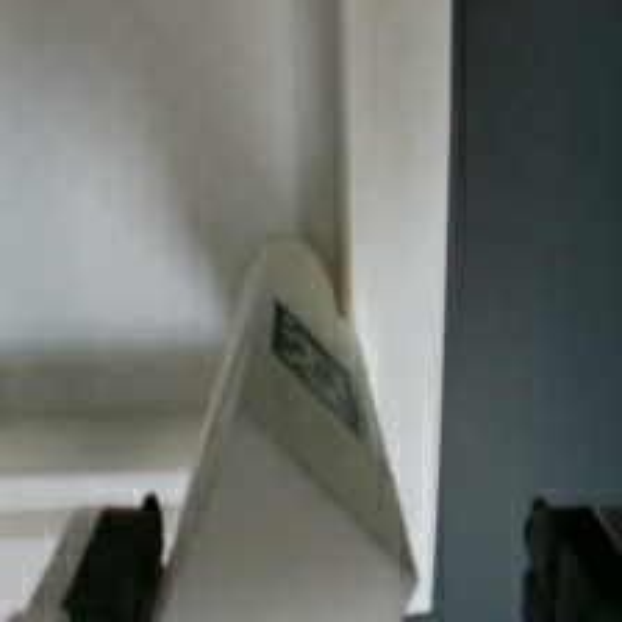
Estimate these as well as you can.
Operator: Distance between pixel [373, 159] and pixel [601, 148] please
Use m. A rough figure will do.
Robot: Close to 0.09 m.
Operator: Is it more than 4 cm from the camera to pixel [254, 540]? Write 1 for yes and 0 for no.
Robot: 1
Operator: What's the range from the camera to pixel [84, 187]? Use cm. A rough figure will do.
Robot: It's roughly 14 cm from the lens.
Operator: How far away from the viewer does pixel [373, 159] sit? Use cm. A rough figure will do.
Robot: It's roughly 12 cm from the lens.
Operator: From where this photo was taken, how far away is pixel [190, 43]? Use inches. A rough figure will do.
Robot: Somewhere near 5 in.
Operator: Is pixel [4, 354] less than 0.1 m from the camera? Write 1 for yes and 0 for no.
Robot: 0
